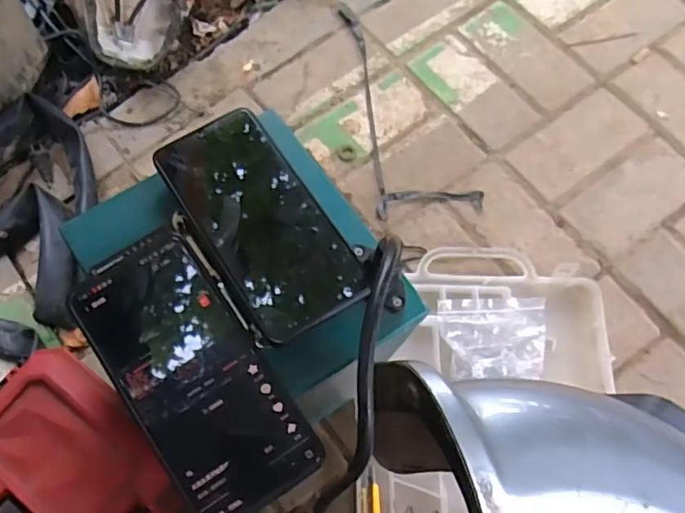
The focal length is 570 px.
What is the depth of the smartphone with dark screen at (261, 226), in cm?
35.1
